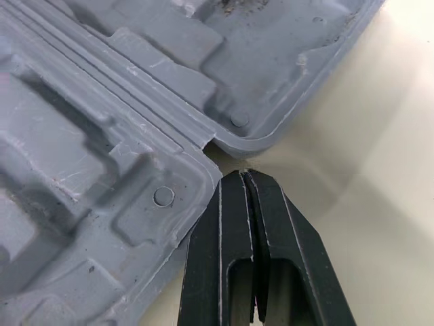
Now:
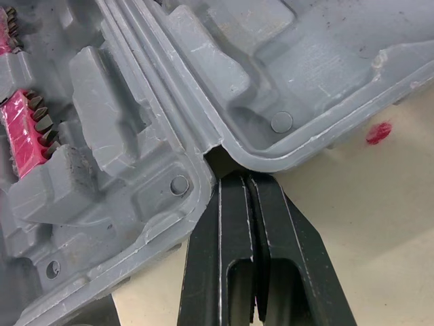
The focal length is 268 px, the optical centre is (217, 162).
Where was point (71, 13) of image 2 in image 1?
out of view
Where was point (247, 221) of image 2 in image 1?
on the gripper
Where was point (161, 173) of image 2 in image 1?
moved
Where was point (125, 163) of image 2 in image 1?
moved
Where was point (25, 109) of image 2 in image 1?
out of view
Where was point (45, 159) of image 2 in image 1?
out of view
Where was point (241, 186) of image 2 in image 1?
on the gripper
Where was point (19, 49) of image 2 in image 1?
out of view
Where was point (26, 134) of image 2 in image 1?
out of view
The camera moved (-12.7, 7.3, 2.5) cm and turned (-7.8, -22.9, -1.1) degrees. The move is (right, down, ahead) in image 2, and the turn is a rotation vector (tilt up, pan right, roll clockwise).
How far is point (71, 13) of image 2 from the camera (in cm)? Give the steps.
Match in image 1: out of view, so can't triangulate
Estimated depth ≈ 14.8 cm
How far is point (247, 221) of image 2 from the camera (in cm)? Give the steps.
Match in image 1: it moves with the camera, so can't triangulate
Estimated depth ≈ 6.7 cm
